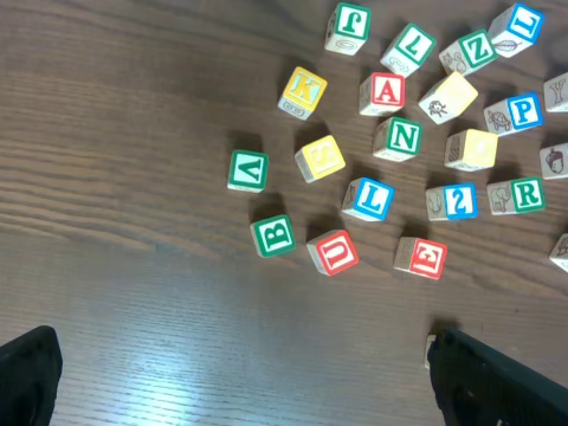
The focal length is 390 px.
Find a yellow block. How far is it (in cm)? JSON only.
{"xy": [479, 154], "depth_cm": 33.9}
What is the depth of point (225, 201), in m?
0.349
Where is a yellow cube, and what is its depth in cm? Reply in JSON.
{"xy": [318, 157], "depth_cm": 32.6}
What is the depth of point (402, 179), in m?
0.363
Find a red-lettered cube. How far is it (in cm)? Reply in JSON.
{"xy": [331, 250], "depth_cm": 32.4}
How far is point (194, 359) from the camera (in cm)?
34.0
